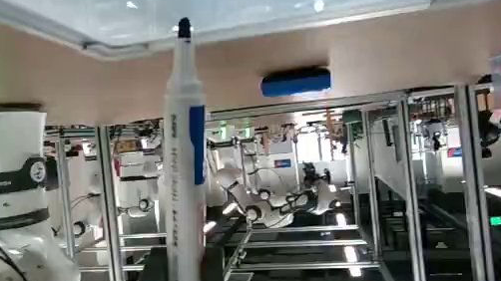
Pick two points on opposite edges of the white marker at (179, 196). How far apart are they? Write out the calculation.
Real size ≈ 1.4 cm
Edges: (166, 196), (204, 196)
Size in the image = 204 - 166 = 38 px
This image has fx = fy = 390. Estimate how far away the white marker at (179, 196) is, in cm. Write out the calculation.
Depth = focal length * real size / size in the image = 390 * 1.4 / 38 = 14.4 cm
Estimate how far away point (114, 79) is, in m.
0.48
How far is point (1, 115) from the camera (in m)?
0.63
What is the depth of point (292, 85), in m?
0.58
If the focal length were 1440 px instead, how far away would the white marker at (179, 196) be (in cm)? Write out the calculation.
Depth = focal length * real size / size in the image = 1440 * 1.4 / 38 = 53.1 cm
